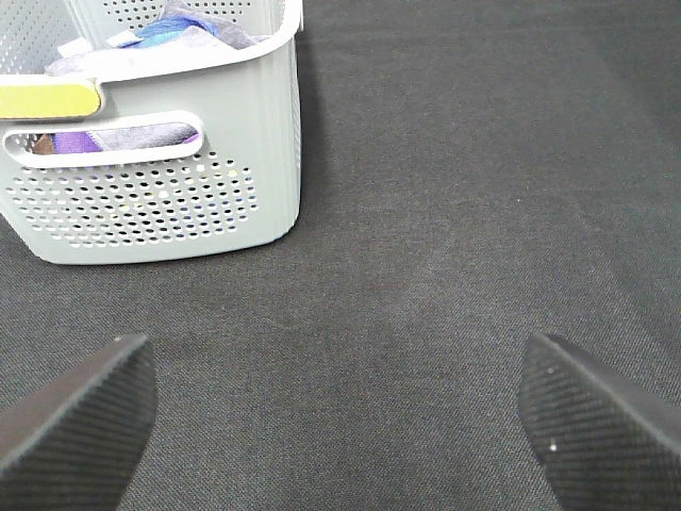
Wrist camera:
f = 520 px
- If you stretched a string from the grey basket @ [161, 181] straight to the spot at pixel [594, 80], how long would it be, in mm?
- Approximately 476 millimeters
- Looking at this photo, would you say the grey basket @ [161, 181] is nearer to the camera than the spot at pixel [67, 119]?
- No
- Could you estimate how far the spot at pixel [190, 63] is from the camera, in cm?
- Approximately 28.5 centimeters
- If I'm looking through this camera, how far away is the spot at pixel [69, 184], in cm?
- Approximately 35.0 centimeters
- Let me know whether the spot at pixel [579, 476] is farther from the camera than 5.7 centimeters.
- Yes
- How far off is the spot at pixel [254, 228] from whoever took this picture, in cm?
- Approximately 41.3 centimeters
